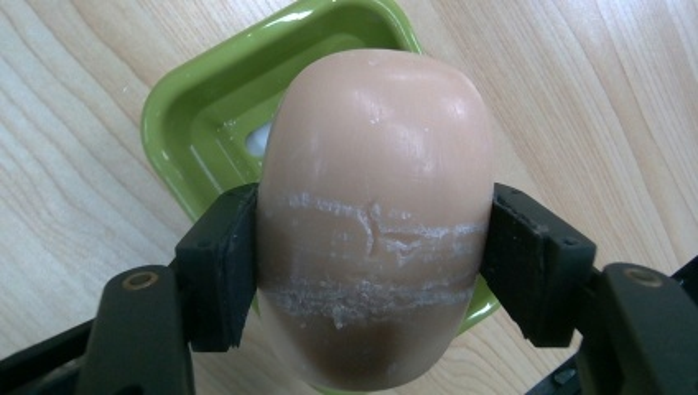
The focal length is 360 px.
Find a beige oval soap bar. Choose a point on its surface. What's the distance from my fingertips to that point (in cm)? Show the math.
Where the fingertips would meet: at (376, 218), depth ≈ 11.2 cm
Beige oval soap bar: at (374, 204), depth ≈ 7.3 cm
Forward = object depth - fingertip depth = 7.3 - 11.2 = -3.9 cm
Right of the fingertips ≈ -0.4 cm
Down from the fingertips ≈ -0.5 cm
Straight-line distance = √(forward² + right² + down²) = √((-3.9)² + (-0.4)² + (-0.5)²) = 4.0 cm
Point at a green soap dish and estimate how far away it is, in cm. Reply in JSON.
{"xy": [211, 102], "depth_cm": 12.7}
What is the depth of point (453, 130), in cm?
7.6
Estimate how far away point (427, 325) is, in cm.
8.2
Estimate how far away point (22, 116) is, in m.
0.130
